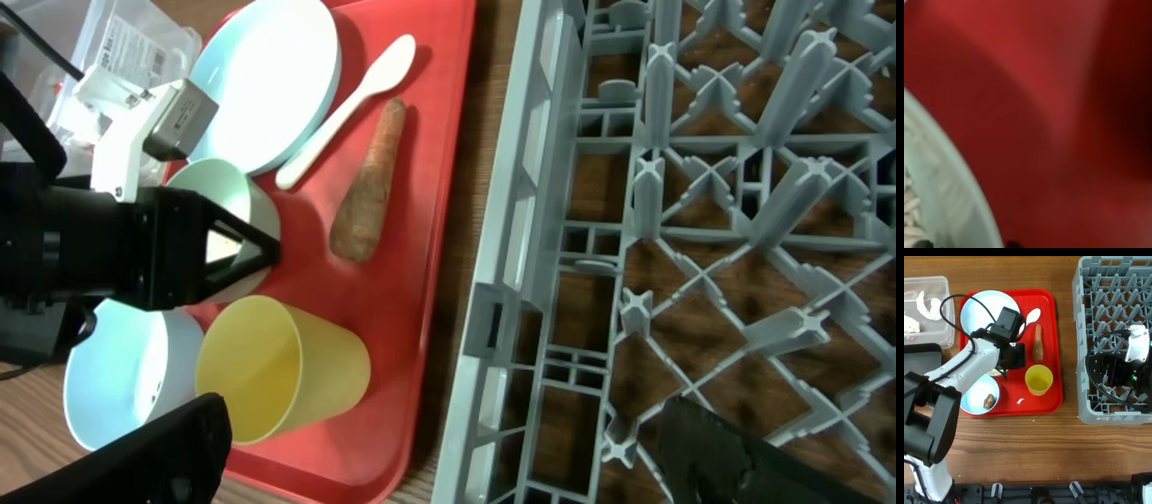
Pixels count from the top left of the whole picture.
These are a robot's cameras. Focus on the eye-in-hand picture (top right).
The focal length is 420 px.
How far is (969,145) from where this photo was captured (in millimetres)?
113

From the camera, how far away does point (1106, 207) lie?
130mm

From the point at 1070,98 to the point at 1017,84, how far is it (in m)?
0.02

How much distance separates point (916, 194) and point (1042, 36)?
0.172 feet

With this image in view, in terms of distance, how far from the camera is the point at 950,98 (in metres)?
0.11

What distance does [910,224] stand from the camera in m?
0.10

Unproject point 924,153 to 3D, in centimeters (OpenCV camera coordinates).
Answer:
(-2.3, 0.6, 9.1)

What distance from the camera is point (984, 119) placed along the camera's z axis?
112 millimetres

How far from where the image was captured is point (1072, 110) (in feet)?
0.39

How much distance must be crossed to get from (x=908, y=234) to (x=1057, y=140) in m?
0.05

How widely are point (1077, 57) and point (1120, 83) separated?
0.049ft

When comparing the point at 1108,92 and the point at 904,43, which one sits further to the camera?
the point at 1108,92

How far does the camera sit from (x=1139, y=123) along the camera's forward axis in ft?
0.42

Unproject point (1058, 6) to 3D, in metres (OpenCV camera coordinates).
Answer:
(0.008, -0.031, 0.112)

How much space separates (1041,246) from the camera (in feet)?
0.41

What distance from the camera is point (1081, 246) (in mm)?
130

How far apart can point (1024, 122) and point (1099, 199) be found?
0.03 m

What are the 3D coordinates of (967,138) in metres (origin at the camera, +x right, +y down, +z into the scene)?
(-0.016, 0.004, 0.112)
